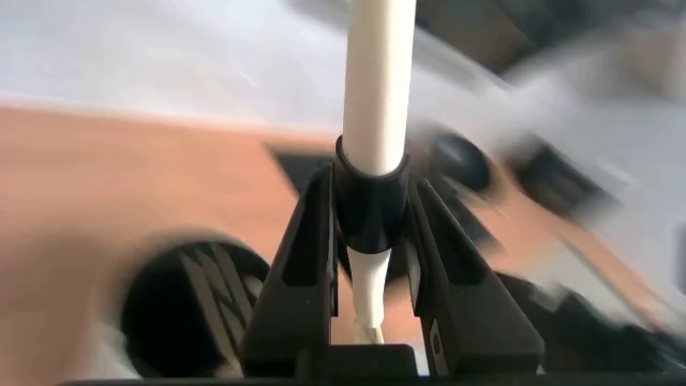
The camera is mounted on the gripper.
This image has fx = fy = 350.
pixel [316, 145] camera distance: 98.2 cm
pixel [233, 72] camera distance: 67.4 cm
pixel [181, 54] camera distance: 59.4 cm
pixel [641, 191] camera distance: 105.8 cm
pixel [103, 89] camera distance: 58.1 cm
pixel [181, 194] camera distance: 59.5 cm
